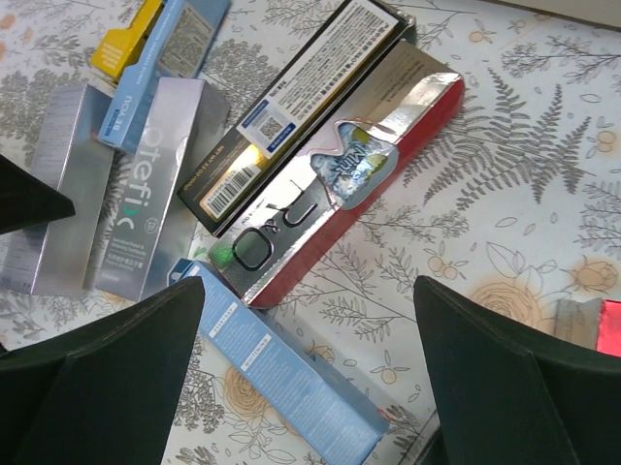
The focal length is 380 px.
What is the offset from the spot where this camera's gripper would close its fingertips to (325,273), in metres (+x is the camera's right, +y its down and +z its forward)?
(0.011, 0.006, 0.114)

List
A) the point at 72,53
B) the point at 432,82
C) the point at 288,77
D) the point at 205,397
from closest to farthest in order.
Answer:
the point at 432,82, the point at 288,77, the point at 205,397, the point at 72,53

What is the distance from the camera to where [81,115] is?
0.967ft

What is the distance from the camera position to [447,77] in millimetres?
219

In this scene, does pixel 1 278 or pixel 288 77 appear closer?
pixel 288 77

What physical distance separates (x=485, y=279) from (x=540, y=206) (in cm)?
5.5

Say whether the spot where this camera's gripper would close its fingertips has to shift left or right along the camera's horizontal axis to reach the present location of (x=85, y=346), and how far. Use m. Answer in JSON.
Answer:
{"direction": "left", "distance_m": 0.047}

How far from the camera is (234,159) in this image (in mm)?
254

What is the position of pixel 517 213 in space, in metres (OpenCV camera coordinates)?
(0.127, -0.014, 0.233)

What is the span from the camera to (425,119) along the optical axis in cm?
22.3

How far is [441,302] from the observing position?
11.6cm

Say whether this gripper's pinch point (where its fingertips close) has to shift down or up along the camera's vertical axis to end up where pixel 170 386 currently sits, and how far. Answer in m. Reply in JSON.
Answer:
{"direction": "down", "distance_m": 0.027}

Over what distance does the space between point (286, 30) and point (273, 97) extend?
3.67 inches

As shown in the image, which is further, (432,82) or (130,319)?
(432,82)

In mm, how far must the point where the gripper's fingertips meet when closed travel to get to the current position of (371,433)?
106

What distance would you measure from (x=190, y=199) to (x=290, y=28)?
165 millimetres

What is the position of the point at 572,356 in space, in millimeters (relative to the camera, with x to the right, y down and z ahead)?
(50, 23, 72)

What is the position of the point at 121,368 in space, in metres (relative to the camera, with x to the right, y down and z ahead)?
(-0.044, 0.030, 0.087)

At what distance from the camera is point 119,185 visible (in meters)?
0.334

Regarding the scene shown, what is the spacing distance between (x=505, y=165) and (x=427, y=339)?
159 mm

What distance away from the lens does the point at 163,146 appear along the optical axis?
278mm

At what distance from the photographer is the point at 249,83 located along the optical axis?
12.23 inches

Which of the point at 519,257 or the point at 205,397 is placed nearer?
the point at 519,257

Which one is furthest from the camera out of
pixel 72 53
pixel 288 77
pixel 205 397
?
pixel 72 53

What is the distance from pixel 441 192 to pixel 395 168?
0.119 feet

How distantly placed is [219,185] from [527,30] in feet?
0.750

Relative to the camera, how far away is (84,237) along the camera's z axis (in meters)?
0.309
